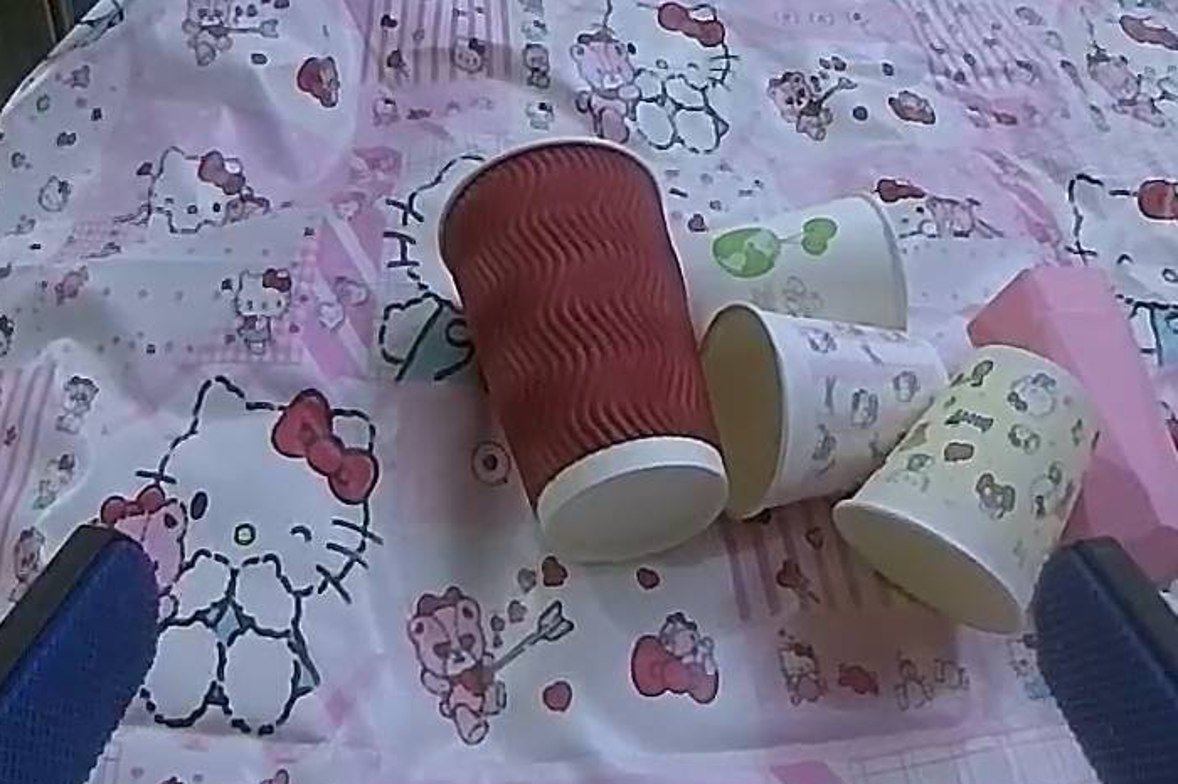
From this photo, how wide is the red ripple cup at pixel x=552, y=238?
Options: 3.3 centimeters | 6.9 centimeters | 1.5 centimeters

6.9 centimeters

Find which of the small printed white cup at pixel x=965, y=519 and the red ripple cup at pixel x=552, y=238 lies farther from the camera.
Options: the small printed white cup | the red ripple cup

the red ripple cup

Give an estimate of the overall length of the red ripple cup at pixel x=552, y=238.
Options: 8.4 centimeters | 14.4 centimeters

14.4 centimeters

